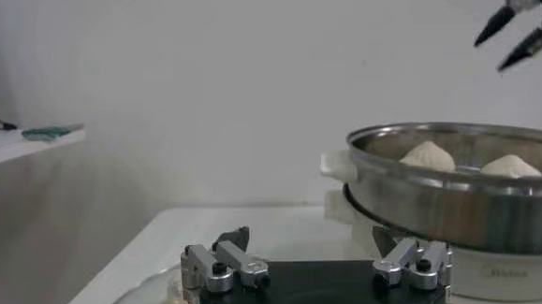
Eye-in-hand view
**Question:** What's the z-distance of the handle near [337, 166] from the camera? No need to be exact. Tell me briefly.
**Answer:** That's 38 cm.

**Question:** 3 cm: is the handle near [337, 166] wider than that? (Y/N)
**Answer:** Y

